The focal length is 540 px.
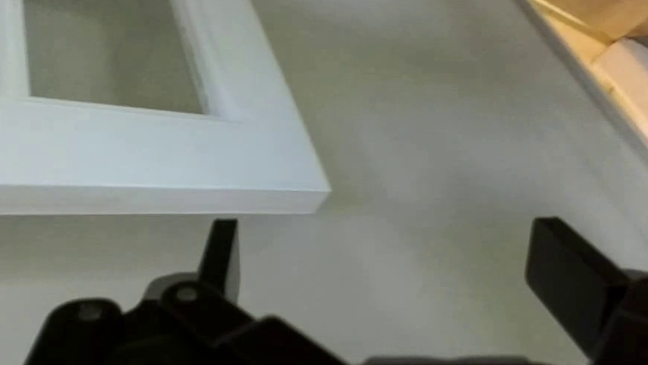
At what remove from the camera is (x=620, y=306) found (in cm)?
11.9

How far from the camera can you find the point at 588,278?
0.135 m

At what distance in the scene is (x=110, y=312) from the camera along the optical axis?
0.346 ft

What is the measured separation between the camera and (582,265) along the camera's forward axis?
139 millimetres

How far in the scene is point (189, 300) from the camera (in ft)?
0.372

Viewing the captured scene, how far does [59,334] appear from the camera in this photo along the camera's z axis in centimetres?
10.1

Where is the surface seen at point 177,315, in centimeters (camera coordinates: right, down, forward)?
(-3.0, 2.7, 10.9)

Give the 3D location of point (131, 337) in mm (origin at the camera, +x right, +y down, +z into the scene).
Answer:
(-40, 32, 111)

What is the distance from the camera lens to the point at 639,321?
10.4cm

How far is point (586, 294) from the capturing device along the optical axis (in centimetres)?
13.7

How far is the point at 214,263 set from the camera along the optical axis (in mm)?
131

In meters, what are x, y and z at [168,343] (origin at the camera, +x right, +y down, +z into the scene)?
(-0.032, 0.033, 0.111)
